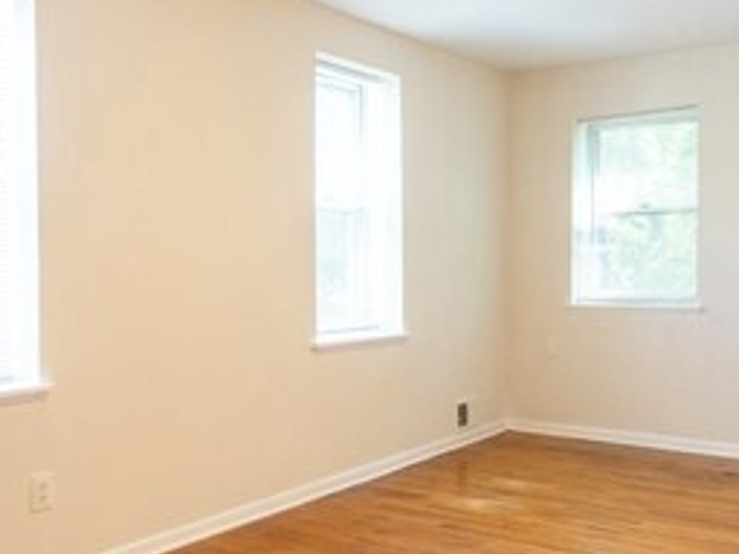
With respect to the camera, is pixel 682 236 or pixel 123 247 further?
pixel 682 236

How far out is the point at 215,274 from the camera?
3.91 meters

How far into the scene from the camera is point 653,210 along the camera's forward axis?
5.70 m

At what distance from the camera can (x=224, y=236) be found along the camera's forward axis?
13.0 ft

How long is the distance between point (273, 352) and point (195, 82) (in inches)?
51.0

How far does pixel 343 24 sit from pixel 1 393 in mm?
2586

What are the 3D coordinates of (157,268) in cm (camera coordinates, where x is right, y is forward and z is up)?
(-85, 363, 4)

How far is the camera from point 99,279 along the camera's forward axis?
11.1 feet

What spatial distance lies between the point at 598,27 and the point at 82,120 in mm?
2927

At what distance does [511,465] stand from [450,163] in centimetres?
181

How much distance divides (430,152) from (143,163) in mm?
2231

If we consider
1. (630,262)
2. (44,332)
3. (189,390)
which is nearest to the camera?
(44,332)

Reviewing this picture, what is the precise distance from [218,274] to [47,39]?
1.24 metres

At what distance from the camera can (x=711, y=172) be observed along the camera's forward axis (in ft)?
17.8

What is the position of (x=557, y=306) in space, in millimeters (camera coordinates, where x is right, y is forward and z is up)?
(1223, 6028, -178)

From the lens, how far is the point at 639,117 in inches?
224

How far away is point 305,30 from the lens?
439 cm

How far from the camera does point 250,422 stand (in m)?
4.13

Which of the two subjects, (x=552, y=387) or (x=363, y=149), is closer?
(x=363, y=149)

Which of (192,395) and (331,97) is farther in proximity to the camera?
(331,97)

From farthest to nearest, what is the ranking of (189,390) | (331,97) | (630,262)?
(630,262) → (331,97) → (189,390)

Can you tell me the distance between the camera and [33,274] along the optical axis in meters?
3.14

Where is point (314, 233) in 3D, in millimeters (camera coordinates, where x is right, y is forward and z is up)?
(-279, 4510, 223)
